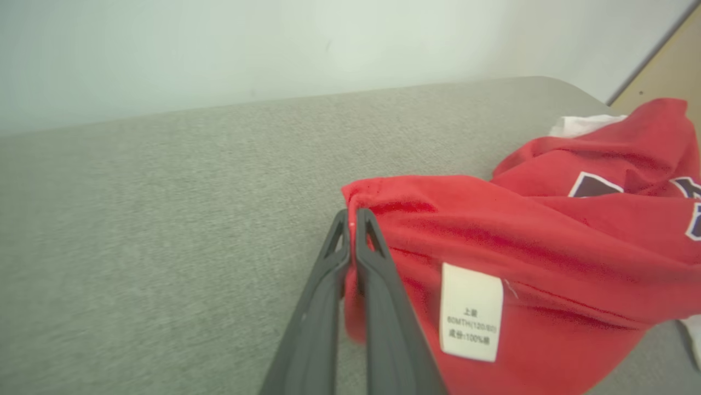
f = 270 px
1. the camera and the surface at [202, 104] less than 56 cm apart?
yep
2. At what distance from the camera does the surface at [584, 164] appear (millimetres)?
About 178 mm.
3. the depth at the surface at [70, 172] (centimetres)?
That's 18 cm.
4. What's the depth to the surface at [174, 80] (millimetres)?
The surface at [174, 80] sits about 353 mm away.
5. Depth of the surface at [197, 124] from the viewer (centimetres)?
24 cm from the camera.
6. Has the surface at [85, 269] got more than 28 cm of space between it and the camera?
nope
